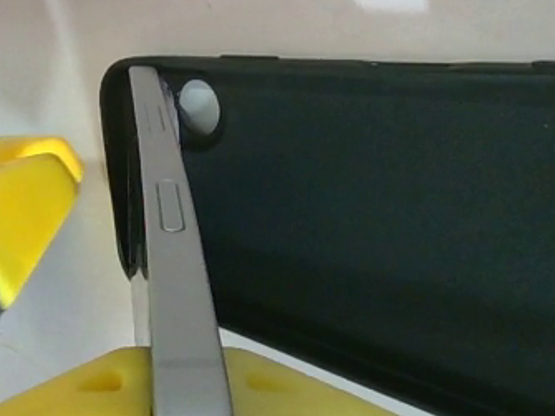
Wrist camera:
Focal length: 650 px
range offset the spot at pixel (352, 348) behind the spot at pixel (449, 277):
2 cm.
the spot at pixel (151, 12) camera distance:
19 cm.
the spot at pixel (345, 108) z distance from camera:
14 cm.
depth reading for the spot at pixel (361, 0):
14 cm.
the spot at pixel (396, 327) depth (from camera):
15 cm.
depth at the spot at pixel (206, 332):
8 cm.
